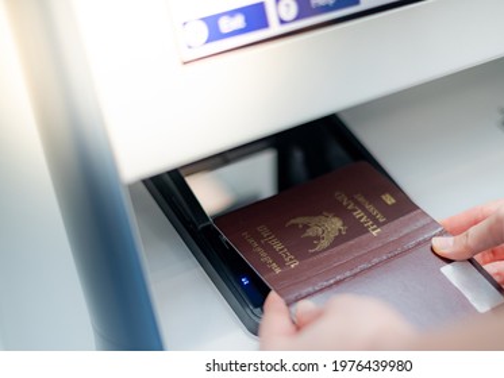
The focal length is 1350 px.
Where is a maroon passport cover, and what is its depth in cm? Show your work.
Location: (347, 243)
Endpoints: (220, 216), (472, 305)
Size in the image = √((472 - 220)² + (305 - 216)²) = 267 px
True size ≈ 19.1 cm
Distance from the camera = focal length · true size / size in the image = 1350 · 19.1 / 267 = 96.6 cm
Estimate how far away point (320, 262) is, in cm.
95.1
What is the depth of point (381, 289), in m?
0.934
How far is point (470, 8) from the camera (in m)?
0.949
